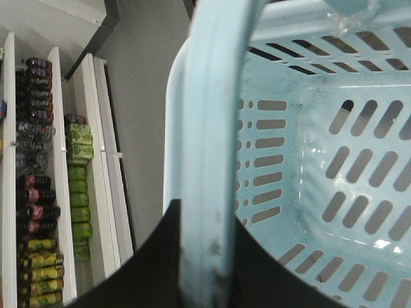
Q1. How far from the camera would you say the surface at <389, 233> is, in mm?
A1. 271

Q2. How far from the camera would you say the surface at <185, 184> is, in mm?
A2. 86

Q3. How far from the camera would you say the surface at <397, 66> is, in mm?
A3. 228

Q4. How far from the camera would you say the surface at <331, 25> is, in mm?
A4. 164

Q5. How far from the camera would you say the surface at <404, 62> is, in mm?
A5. 214

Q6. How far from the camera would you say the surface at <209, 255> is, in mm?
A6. 81

